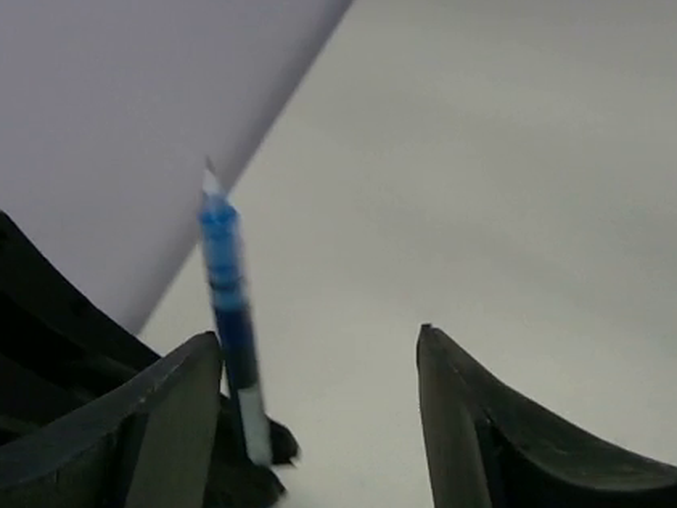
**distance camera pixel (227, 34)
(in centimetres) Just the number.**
63.7

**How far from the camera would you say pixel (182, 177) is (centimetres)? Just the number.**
66.9

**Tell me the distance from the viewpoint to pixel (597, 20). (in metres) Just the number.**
0.504

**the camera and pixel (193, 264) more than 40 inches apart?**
No

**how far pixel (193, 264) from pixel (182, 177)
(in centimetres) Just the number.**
9.4

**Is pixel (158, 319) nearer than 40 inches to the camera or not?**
Yes

